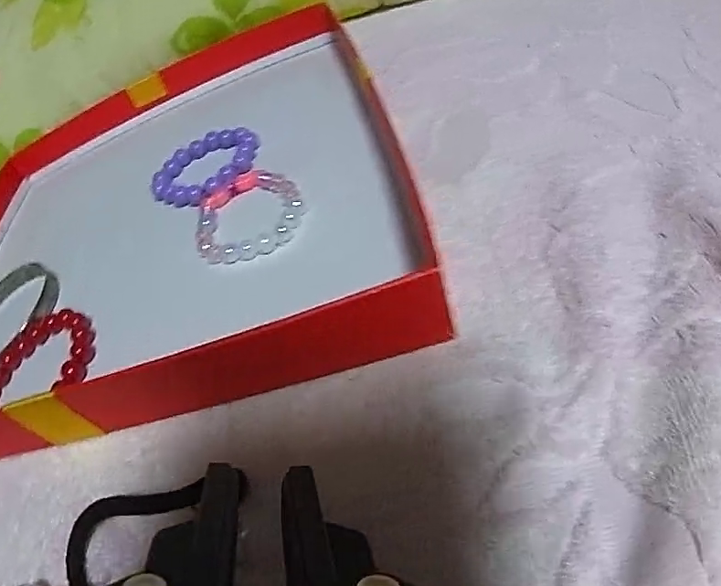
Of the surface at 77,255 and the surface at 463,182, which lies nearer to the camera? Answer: The surface at 463,182
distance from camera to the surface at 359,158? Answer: 0.243 m
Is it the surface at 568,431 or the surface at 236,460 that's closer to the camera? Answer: The surface at 568,431
